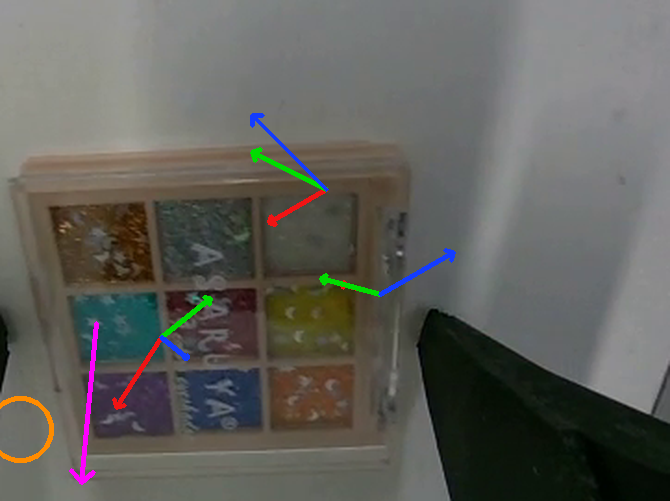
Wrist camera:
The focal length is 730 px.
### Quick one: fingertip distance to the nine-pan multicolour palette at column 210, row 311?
0.5 cm

